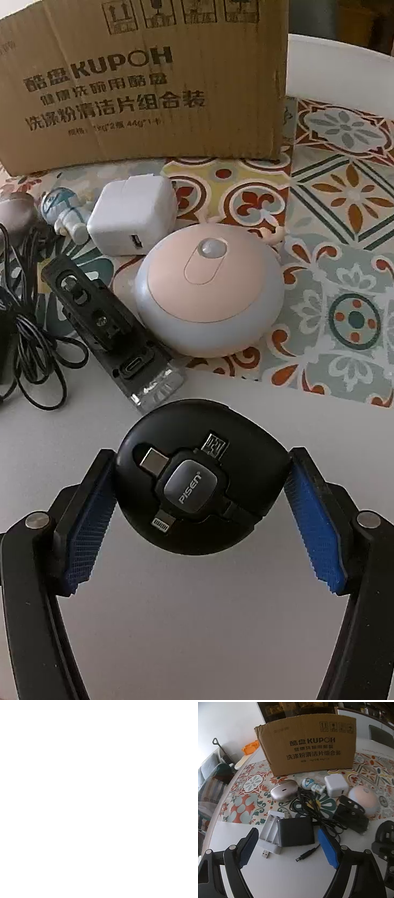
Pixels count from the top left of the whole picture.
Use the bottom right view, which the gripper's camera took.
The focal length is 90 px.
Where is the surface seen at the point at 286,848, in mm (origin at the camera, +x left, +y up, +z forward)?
(15, -82, 141)

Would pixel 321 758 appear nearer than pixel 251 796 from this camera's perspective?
Yes

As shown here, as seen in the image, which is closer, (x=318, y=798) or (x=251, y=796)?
(x=318, y=798)

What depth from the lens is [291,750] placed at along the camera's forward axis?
188mm

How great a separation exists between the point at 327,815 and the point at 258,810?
0.148 meters

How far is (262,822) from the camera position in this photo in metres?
0.179

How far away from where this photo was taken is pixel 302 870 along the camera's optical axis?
4.46 inches

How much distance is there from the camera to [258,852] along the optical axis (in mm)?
141

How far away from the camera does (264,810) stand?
0.197 meters

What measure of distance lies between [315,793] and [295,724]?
6.00 inches

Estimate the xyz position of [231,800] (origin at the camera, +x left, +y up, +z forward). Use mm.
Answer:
(208, 0, 245)

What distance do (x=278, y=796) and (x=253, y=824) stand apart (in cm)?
8.2

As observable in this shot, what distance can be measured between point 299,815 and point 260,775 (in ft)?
0.664

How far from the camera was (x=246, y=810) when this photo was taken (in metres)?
0.207

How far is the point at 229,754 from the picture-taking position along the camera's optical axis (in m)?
1.396

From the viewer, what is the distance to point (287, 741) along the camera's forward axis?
17.0 cm

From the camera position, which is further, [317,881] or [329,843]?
[317,881]
